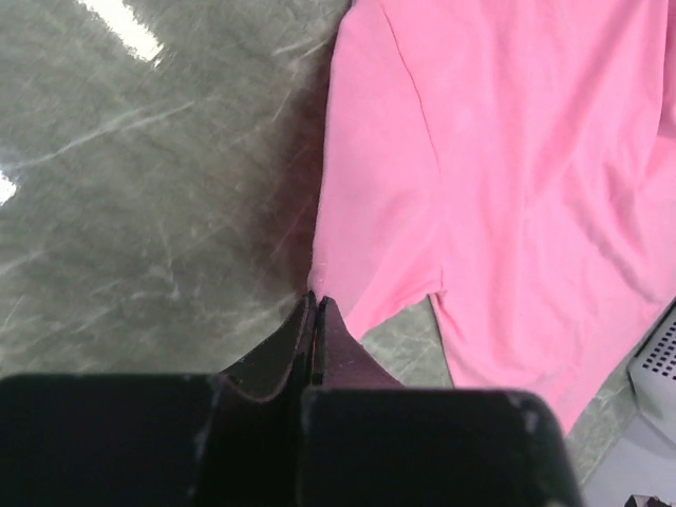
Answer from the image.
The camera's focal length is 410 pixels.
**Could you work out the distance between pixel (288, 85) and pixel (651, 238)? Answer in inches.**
19.0 inches

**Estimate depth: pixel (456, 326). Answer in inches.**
14.3 inches

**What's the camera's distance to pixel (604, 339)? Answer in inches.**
21.0 inches

